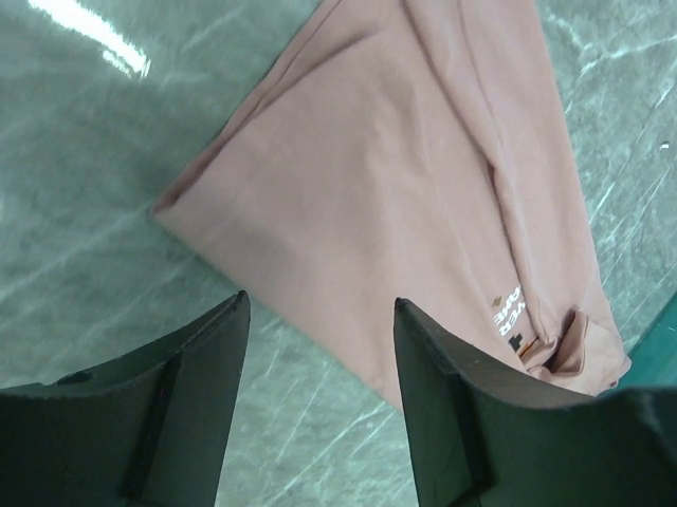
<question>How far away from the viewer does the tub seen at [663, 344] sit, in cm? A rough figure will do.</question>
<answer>The depth is 61 centimeters.</answer>
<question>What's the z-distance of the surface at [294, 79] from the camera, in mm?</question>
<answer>Maybe 201 millimeters.</answer>
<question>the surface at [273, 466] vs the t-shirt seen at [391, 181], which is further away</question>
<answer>The surface at [273, 466] is further.</answer>
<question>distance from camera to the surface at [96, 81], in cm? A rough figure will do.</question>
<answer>Its depth is about 16 centimeters.</answer>
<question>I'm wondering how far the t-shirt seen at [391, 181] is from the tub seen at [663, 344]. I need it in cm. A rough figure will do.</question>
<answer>Approximately 60 centimeters.</answer>
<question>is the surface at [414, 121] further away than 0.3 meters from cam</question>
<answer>No</answer>
